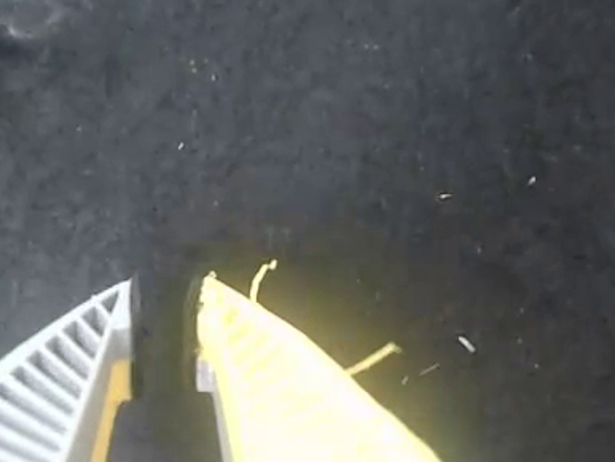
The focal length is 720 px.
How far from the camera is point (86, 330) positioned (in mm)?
107

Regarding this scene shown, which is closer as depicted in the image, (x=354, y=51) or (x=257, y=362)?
(x=257, y=362)

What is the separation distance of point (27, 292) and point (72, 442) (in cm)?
5.0

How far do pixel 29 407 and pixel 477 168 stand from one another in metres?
0.090

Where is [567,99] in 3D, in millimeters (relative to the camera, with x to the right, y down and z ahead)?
(48, -25, 142)

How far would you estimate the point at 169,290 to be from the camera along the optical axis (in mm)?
133

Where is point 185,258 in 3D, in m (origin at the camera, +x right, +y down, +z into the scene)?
(-0.022, 0.005, 0.133)

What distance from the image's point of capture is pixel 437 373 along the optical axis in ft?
0.461

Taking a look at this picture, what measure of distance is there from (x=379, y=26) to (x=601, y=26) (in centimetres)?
4.1

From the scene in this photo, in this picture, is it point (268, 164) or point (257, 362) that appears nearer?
point (257, 362)

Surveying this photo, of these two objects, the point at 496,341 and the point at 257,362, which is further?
the point at 496,341

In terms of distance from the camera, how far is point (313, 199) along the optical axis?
0.136 metres

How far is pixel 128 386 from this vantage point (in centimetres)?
11.3

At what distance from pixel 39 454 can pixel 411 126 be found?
0.087 m

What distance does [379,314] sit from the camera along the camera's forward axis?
0.139 metres

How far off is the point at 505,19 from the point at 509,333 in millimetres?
58

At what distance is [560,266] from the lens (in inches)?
5.64

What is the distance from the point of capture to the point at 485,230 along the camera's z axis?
0.141 m

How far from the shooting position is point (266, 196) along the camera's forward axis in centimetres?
13.4

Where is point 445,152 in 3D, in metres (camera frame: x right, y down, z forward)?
(0.025, -0.015, 0.139)

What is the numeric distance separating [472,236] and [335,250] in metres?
0.026
